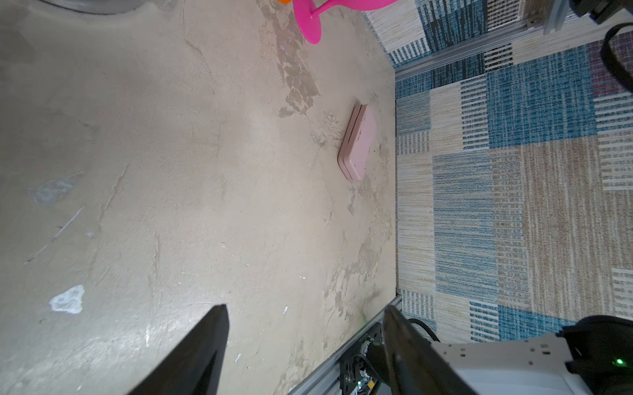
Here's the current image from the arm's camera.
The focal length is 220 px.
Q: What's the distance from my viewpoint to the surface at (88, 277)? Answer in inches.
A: ~6.1in.
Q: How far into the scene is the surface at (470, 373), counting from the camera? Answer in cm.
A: ~32.2cm.
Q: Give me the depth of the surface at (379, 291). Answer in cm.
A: ~59.2cm.
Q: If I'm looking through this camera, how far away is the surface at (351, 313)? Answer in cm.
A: ~46.3cm.
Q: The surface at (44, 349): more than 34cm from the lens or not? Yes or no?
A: No.
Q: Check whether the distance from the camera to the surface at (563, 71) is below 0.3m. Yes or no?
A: No.
